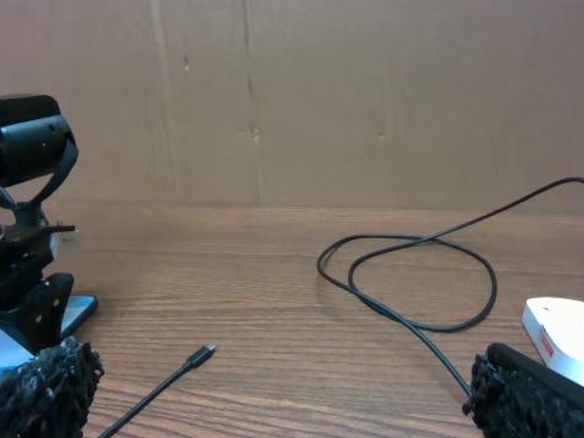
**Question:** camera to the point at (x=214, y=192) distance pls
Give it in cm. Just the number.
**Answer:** 66.6

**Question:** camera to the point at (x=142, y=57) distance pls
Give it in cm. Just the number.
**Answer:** 59.3

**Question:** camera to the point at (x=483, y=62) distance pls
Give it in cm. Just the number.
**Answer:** 51.8

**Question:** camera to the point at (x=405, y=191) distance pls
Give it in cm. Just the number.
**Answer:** 60.8

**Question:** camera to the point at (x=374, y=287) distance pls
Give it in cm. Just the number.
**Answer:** 43.4

